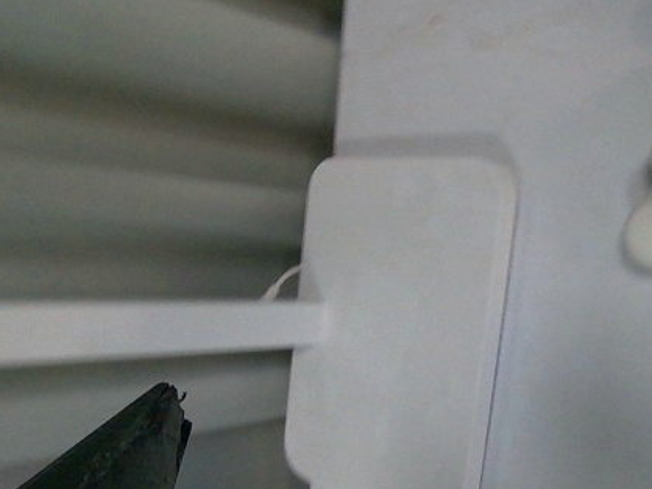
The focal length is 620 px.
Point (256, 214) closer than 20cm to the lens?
Nope
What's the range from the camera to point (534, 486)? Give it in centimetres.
29.2cm
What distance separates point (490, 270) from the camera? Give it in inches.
12.0in
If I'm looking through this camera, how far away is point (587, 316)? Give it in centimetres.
27.9cm
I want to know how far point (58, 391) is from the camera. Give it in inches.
15.5in
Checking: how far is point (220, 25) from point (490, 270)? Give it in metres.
0.247m
